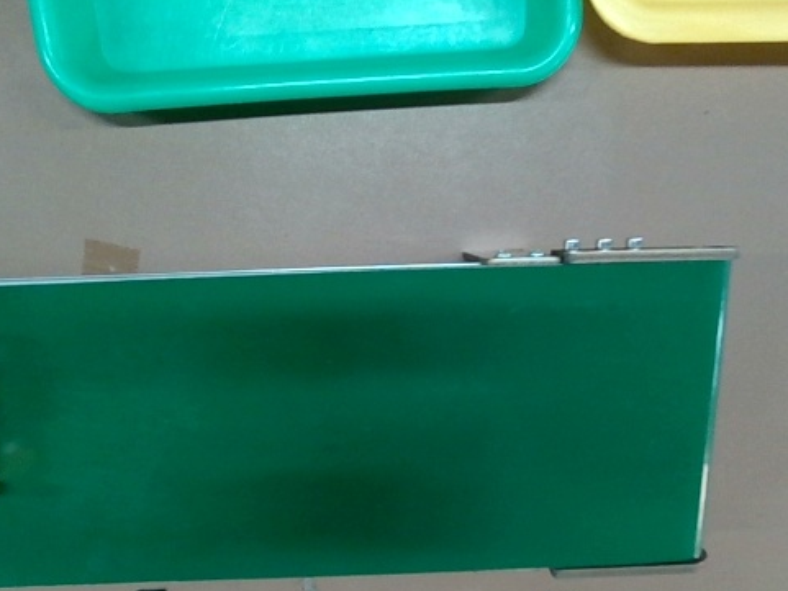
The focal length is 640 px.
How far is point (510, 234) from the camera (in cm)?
34.0
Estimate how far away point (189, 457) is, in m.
0.294
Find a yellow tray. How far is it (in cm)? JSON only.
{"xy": [649, 13], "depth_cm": 28.9}
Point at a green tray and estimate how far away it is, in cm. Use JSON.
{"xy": [122, 46], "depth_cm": 31.1}
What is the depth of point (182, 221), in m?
0.334
